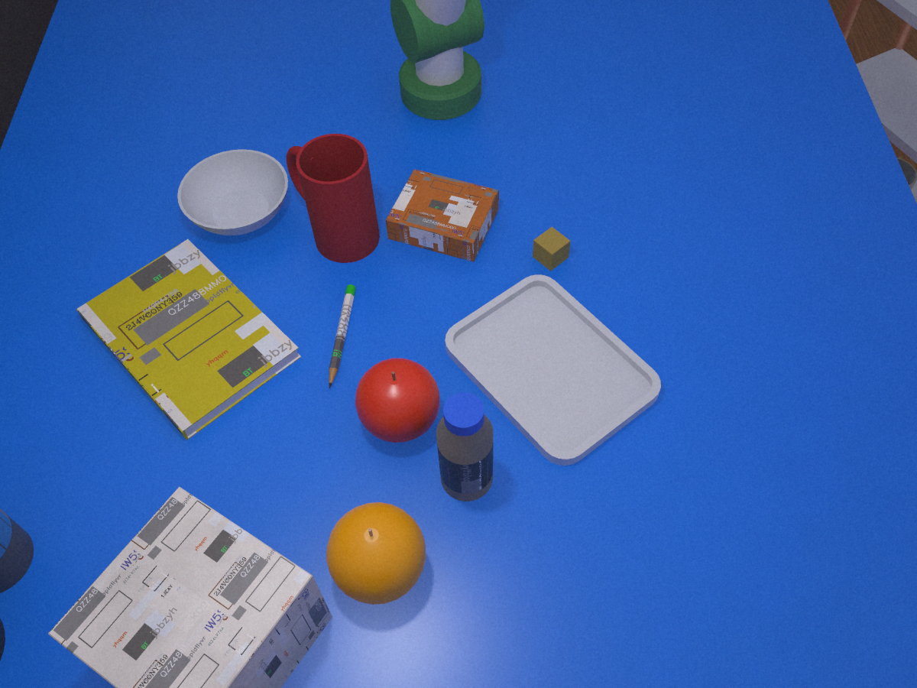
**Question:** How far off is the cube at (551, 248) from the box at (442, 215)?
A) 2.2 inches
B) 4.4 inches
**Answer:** B) 4.4 inches

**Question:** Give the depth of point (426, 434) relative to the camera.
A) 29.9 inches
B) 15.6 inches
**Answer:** A) 29.9 inches

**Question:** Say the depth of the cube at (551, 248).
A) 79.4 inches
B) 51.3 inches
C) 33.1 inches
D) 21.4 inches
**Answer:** C) 33.1 inches

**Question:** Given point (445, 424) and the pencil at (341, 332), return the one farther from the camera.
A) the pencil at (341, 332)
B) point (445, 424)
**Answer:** A) the pencil at (341, 332)

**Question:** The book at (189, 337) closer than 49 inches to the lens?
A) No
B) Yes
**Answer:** B) Yes

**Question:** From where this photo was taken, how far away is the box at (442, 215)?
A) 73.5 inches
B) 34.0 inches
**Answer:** B) 34.0 inches

